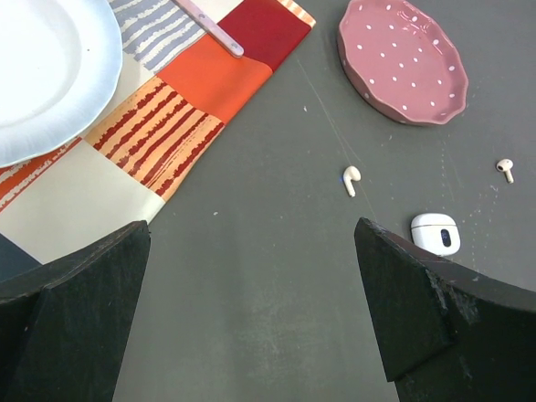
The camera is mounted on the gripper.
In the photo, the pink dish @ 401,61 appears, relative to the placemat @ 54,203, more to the right.
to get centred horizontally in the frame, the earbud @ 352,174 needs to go left.
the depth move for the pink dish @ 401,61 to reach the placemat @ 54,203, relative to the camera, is closer
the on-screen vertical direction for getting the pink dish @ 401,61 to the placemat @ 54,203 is down
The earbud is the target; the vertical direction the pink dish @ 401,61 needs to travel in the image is down.
